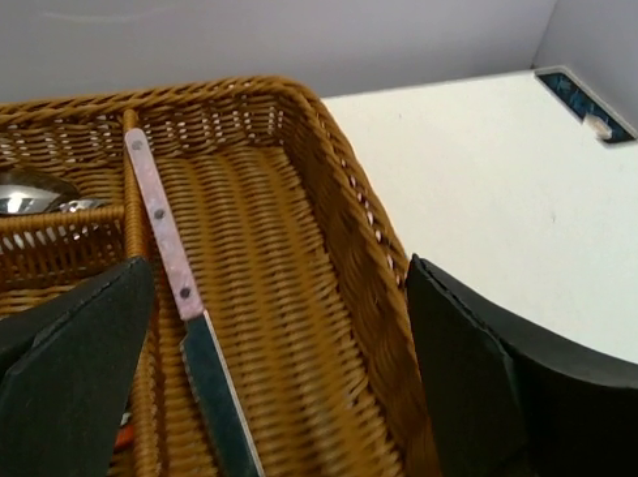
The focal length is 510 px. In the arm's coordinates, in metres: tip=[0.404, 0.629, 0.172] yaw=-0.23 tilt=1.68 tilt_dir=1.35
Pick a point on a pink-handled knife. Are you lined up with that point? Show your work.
Pink-handled knife: at (172, 258)
Where the gripper would land if lowered vertically: (270, 446)
Offset right in the picture ≈ -0.054 m
Offset up in the picture ≈ 0.074 m
Picture right, in the arm's axes = (cos(yaw), sin(yaw)) = (cos(-0.23), sin(-0.23)) = (0.974, -0.228)
Picture up, in the arm's axes = (-sin(yaw), cos(yaw)) = (0.228, 0.974)
Move = offset right × picture right + offset up × picture up = -0.054 × (0.974, -0.228) + 0.074 × (0.228, 0.974) = (-0.036, 0.084) m
Goal = tip + move = (0.404, 0.629) + (-0.036, 0.084) = (0.368, 0.713) m
Length of the move = √((-0.036)² + 0.084²) = 0.091 m
Lined up (within 0.02 m)? 0.091 ≥ 0.02, so no
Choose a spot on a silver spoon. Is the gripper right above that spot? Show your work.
Silver spoon: at (7, 200)
Where the gripper would land if lowered vertically: (270, 446)
Offset right in the picture ≈ -0.177 m
Offset up in the picture ≈ 0.143 m
Picture right, in the arm's axes = (cos(yaw), sin(yaw)) = (cos(-0.23), sin(-0.23)) = (0.974, -0.228)
Picture up, in the arm's axes = (-sin(yaw), cos(yaw)) = (0.228, 0.974)
Move = offset right × picture right + offset up × picture up = -0.177 × (0.974, -0.228) + 0.143 × (0.228, 0.974) = (-0.140, 0.180) m
Goal = tip + move = (0.404, 0.629) + (-0.140, 0.180) = (0.264, 0.809) m
Length of the move = √((-0.140)² + 0.180²) = 0.228 m
Lined up (within 0.02 m)? 0.228 ≥ 0.02, so no
